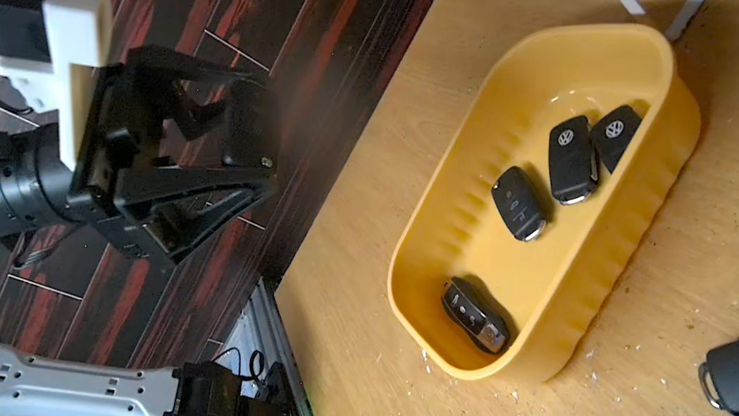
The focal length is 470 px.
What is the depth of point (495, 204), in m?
0.411
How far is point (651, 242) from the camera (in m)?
0.307
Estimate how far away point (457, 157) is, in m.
0.417
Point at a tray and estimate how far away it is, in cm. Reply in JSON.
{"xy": [570, 72], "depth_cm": 38.5}
